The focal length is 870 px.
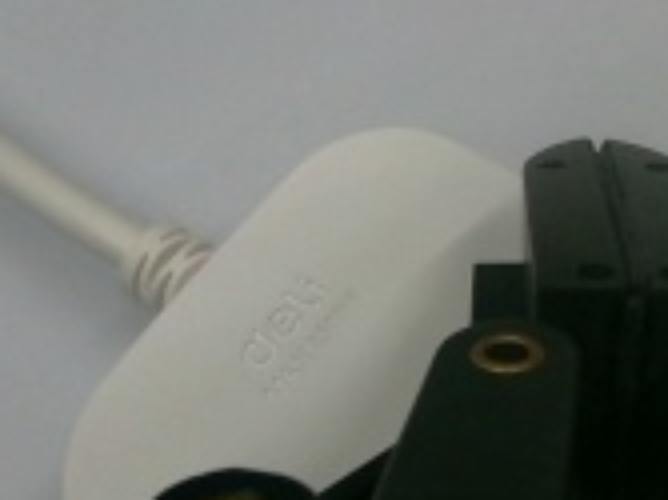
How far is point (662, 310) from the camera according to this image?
78 mm

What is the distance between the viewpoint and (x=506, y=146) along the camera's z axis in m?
0.16

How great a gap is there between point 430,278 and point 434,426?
46 mm

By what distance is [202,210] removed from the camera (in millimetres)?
163

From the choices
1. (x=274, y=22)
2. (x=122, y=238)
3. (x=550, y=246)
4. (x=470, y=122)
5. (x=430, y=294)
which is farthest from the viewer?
(x=274, y=22)

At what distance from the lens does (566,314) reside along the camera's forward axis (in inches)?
3.20

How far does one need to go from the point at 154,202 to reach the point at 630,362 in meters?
0.11

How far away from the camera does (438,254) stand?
0.373ft

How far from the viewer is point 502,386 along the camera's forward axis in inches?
2.82

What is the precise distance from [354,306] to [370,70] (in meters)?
0.07

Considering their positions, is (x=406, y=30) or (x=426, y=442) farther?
(x=406, y=30)

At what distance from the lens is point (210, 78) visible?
17.9cm

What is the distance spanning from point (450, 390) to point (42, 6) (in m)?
0.15

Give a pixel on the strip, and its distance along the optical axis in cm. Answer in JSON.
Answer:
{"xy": [274, 366], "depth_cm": 11.1}

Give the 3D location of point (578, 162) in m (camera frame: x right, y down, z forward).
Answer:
(0.030, -0.011, 0.105)

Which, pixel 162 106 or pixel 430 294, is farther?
pixel 162 106

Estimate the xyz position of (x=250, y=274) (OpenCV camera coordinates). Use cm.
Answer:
(-1.0, 0.3, 11.7)

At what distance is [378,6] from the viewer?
0.18 m
